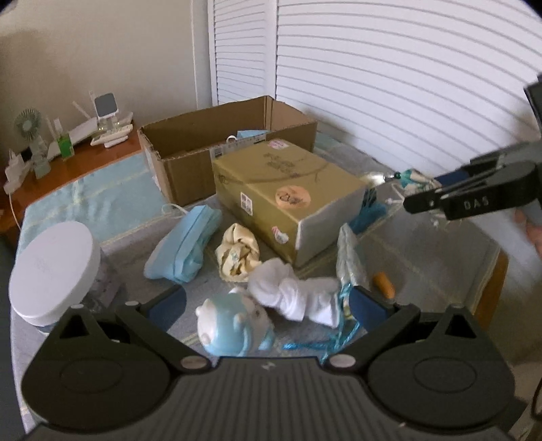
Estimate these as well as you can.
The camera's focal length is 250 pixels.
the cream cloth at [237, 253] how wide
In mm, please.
39 mm
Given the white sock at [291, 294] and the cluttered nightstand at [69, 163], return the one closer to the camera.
The white sock
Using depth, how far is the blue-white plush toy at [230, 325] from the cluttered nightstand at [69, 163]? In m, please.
0.715 m
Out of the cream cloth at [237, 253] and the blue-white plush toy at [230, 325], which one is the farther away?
The cream cloth
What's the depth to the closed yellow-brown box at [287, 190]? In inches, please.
8.5 in
